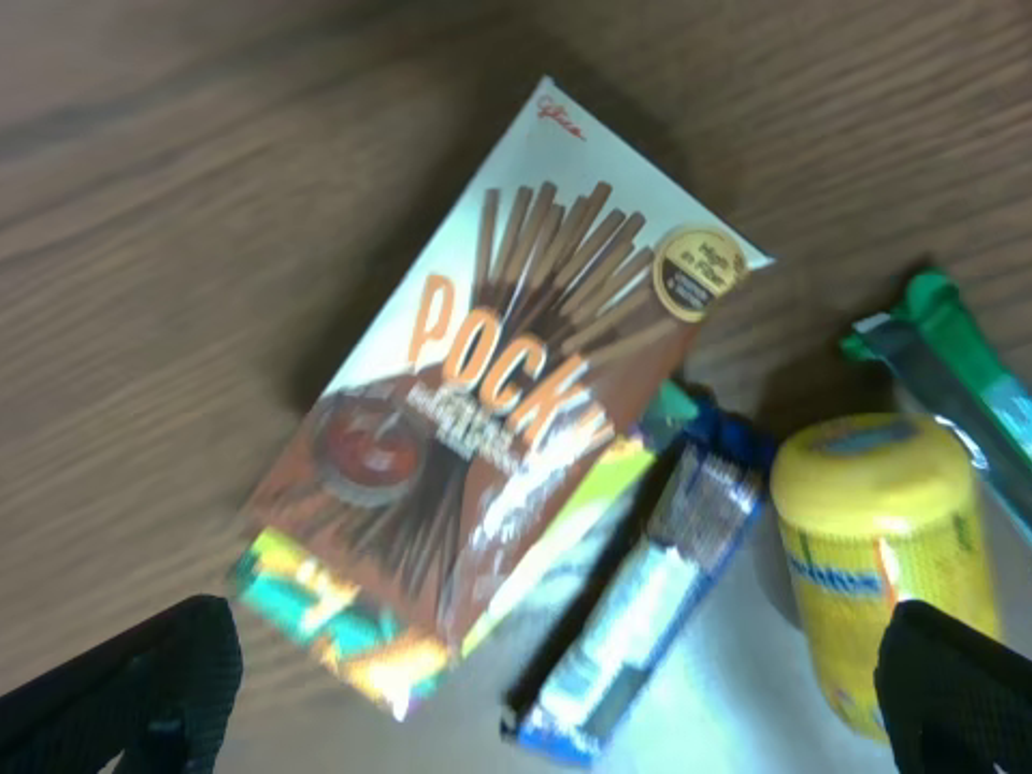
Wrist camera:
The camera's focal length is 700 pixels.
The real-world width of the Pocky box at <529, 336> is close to 69 millimetres.
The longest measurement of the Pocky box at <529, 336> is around 143 millimetres.
